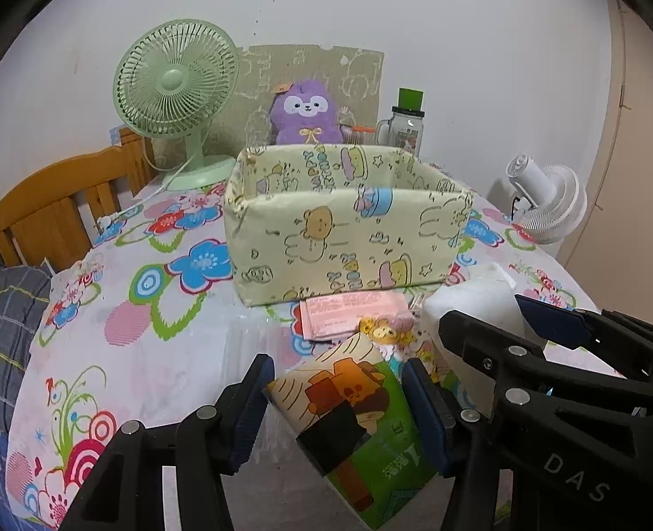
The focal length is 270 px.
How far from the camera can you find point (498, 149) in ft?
2.317

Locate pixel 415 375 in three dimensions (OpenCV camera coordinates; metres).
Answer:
(0.035, 0.042, 0.096)

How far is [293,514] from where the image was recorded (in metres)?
0.101

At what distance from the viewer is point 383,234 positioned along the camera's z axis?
0.202 metres

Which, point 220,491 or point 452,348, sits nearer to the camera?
point 220,491

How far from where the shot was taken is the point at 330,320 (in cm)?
20.7

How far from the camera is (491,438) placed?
52 millimetres

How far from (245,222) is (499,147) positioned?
889 millimetres

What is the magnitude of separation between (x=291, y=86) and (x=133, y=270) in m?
0.488

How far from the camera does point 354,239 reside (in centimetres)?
19.9

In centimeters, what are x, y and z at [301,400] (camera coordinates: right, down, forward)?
(-1.0, 5.0, 9.3)

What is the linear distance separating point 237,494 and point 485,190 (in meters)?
0.987

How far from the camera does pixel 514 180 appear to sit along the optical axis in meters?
0.629

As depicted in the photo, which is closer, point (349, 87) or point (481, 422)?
point (481, 422)

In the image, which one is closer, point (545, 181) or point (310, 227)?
point (310, 227)

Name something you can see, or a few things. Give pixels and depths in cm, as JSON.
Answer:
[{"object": "flowered tablecloth", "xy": [125, 299], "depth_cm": 22.5}]

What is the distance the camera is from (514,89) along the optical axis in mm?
576

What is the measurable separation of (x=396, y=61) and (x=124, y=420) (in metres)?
0.799
